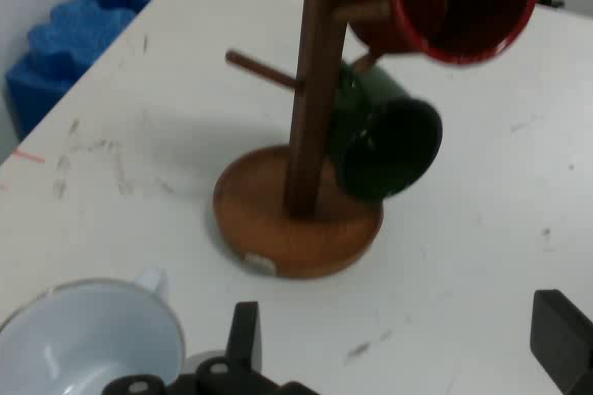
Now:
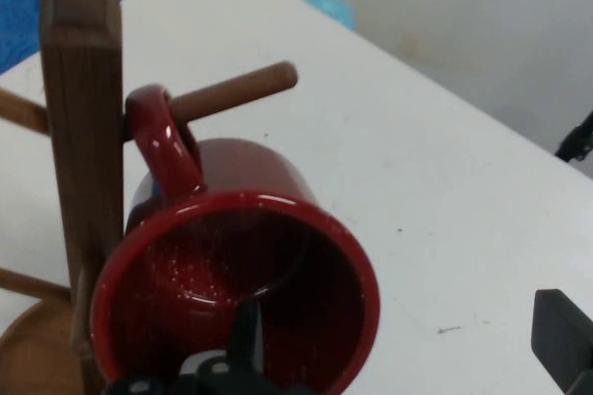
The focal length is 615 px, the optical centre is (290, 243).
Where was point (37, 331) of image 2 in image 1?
[233, 187]
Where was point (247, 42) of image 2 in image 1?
out of view
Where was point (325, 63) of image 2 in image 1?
out of view
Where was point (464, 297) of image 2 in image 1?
[519, 106]
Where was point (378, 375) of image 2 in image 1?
[483, 165]
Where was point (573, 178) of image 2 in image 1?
[557, 19]
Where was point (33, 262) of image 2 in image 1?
[201, 155]
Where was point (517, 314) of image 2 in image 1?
[562, 108]
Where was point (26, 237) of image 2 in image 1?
[187, 142]
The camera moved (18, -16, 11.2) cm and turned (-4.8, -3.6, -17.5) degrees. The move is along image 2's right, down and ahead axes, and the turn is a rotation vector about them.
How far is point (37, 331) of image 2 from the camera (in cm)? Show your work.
In image 1: (233, 187)
Lens distortion: small
Corrected for the turn = (233, 187) rotated by (4.8, 3.6, 17.5) degrees = (298, 127)
Shift in x = 298 - 37 = 261 px
Pixels from centre = 298 - 290 = 8 px
Depth = (focal length × move right - pixels from centre × move ahead) / shift = (615 × 18 - 8 × 11.2) / 261 = (11070 - 89.6) / 261 = 10980.4 / 261 = 42.1 cm
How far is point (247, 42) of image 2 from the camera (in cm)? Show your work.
In image 1: out of view, so can't triangulate
Depth ≈ 64.2 cm
